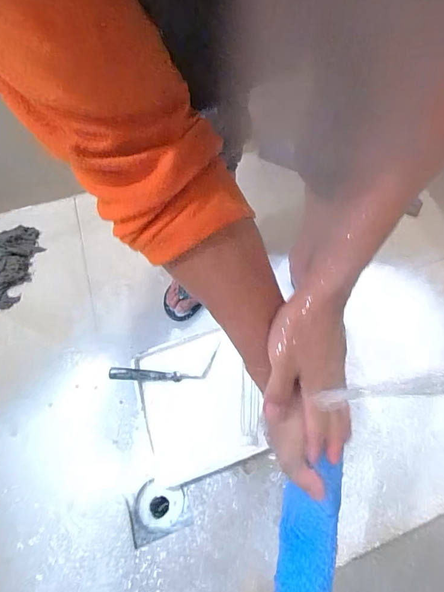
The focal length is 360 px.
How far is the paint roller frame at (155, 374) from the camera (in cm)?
77.5
